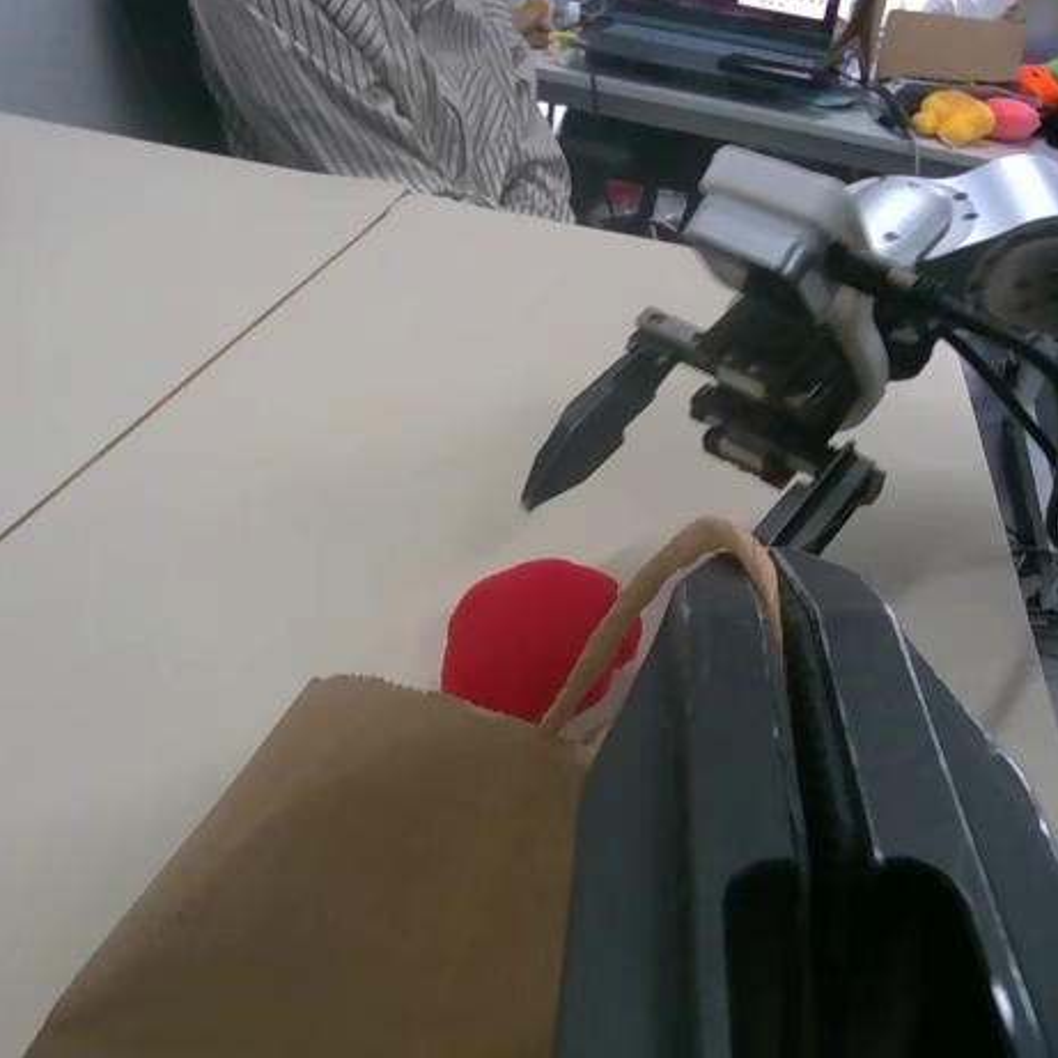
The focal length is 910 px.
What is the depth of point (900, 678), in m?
0.07
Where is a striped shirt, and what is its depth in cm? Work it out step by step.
Location: (345, 72)
Opposite edges: (212, 88), (533, 88)
Size in pixels = 533 - 212 = 321 px
True size ~ 35.5 cm
Distance = focal length * true size / size in pixels = 910 * 35.5 / 321 = 100.6 cm
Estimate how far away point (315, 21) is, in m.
0.92
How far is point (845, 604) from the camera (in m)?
0.08
